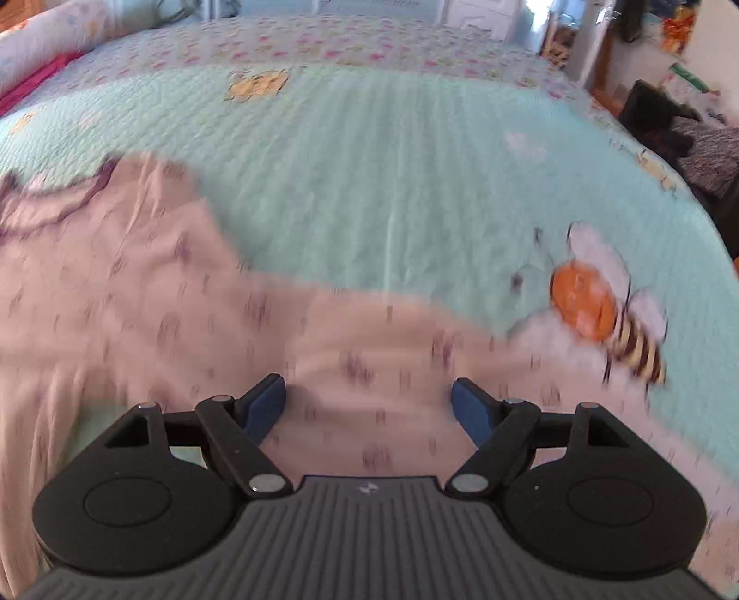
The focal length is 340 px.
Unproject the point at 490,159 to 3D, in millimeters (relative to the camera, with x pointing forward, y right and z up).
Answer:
(283, 108, 132)

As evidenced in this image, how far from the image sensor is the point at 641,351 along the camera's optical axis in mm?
176

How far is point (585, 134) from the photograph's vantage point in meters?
0.371

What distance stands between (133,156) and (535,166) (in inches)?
14.52

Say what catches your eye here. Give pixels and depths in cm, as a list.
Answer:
- sleeve (393, 333): 15.3 cm

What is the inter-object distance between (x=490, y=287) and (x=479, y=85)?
0.378 meters

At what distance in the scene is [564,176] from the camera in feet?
0.950

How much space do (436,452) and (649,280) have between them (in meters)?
0.239

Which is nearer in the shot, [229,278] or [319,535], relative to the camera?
[319,535]

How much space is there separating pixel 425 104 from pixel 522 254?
0.235 metres

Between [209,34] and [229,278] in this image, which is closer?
[229,278]

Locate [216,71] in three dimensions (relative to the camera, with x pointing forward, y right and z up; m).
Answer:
(0.383, -0.230, 0.341)

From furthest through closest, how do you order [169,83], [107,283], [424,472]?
[169,83] > [107,283] > [424,472]

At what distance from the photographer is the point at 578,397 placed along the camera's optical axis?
0.488 feet

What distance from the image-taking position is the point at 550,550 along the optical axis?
38 millimetres

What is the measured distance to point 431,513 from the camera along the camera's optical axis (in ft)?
0.163

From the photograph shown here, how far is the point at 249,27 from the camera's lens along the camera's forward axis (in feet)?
2.063

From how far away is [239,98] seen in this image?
0.321 meters
